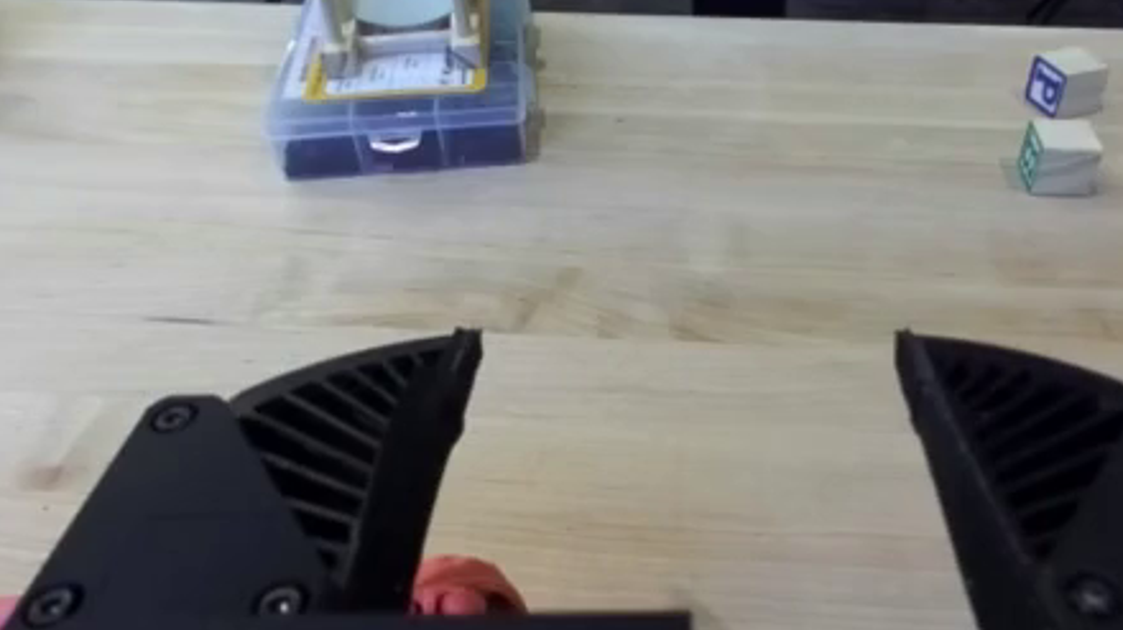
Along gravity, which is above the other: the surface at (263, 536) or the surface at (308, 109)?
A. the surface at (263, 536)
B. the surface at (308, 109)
A

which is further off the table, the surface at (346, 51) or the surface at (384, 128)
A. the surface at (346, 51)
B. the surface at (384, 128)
A

